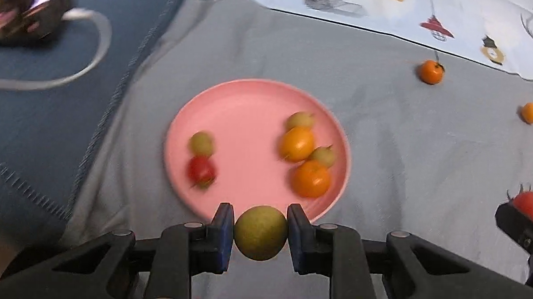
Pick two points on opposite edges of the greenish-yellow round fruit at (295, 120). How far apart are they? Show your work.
True span ≈ 3.3 cm
Opposite edges: (285, 121), (314, 119)
Apparent span = √((314 − 285)² + (121 − 119)²) = 29 px
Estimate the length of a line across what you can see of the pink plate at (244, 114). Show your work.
True span ≈ 20.1 cm
Opposite edges: (165, 148), (349, 151)
Apparent span = √((349 − 165)² + (151 − 148)²) = 184 px
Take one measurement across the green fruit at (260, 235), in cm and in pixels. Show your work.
True span ≈ 2.2 cm
Opposite edges: (260, 205), (260, 260)
Apparent span = 260 − 205 = 55 px
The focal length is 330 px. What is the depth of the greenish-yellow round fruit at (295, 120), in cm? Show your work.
Depth = focal length × true span / apparent span = 330 × 3.3 / 29 = 37.6 cm
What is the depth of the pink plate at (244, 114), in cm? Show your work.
Depth = focal length × true span / apparent span = 330 × 20.1 / 184 = 36.0 cm
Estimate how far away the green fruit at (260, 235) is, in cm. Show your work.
Depth = focal length × true span / apparent span = 330 × 2.2 / 55 = 13.2 cm
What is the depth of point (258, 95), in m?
0.41
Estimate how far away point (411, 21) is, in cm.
57.5
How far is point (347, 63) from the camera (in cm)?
48.8
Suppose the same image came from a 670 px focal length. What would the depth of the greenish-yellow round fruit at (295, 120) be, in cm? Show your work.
Depth = focal length × true span / apparent span = 670 × 3.3 / 29 = 76.2 cm
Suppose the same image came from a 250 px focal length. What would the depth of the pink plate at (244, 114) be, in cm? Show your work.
Depth = focal length × true span / apparent span = 250 × 20.1 / 184 = 27.3 cm
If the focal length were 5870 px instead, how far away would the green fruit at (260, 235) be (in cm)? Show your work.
Depth = focal length × true span / apparent span = 5870 × 2.2 / 55 = 234.8 cm
